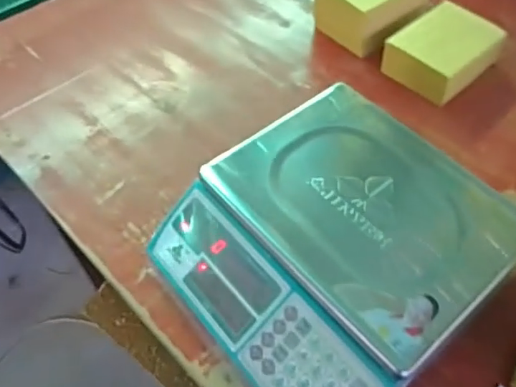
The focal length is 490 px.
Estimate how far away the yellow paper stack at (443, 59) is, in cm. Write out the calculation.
Edges: (401, 28), (482, 74)
Real size ≈ 14.7 cm
Size in the image = √((482 - 401)² + (74 - 28)²) = 93 px
Depth = focal length · real size / size in the image = 490 · 14.7 / 93 = 77.5 cm
